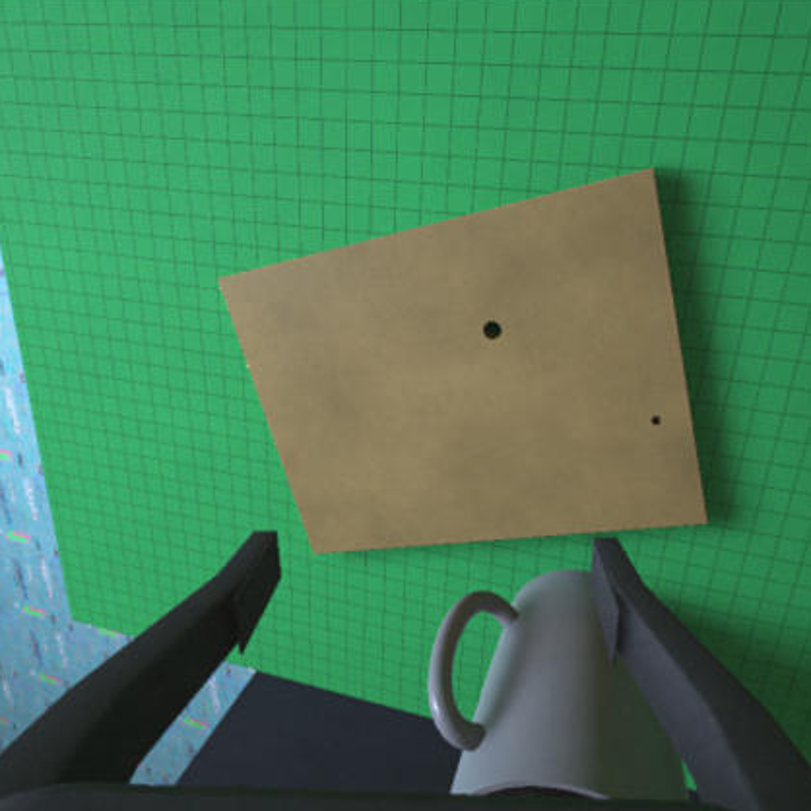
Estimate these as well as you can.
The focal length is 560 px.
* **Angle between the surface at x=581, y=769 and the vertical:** 1°
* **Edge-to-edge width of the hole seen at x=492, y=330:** 0.3 inches
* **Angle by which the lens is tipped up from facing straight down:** 29°
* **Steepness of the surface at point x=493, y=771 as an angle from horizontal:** 88°
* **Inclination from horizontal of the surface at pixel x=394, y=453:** 0°
